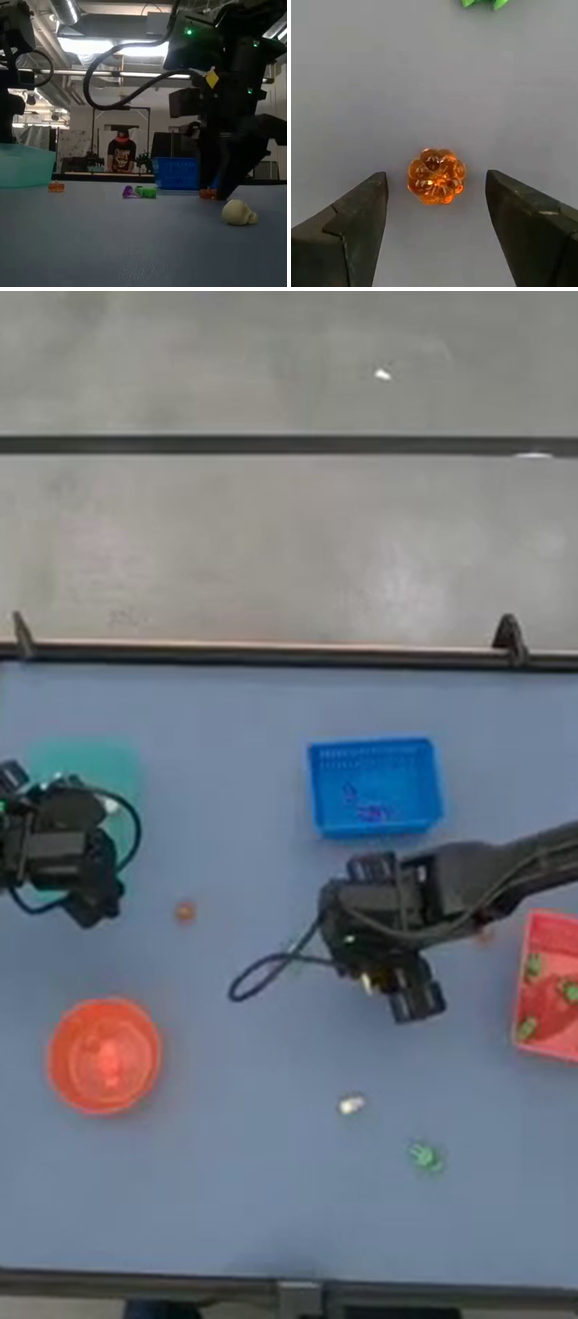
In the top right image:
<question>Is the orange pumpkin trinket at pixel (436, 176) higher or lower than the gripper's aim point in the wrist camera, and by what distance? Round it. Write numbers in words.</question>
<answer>one centimetre up</answer>
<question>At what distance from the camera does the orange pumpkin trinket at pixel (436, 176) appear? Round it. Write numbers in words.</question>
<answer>ten centimetres</answer>
